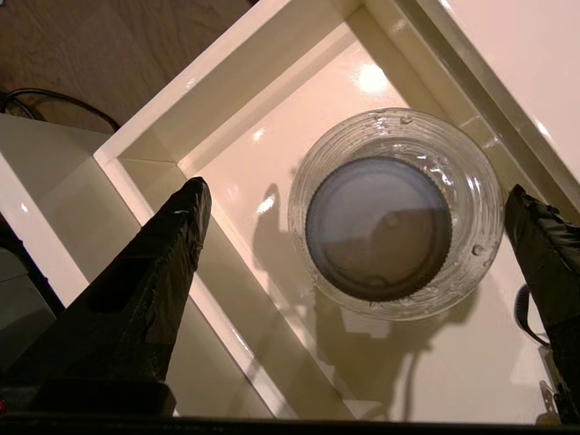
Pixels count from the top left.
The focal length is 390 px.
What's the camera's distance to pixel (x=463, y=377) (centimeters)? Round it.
Pixel (x=463, y=377) sits about 26 cm away.
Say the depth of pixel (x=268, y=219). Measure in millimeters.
291 mm, roughly.
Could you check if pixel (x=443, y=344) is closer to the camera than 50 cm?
Yes
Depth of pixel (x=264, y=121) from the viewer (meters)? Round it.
Pixel (x=264, y=121) sits about 0.29 m away.
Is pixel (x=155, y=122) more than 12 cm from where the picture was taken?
Yes
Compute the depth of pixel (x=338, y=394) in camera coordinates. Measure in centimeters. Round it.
29 cm from the camera.
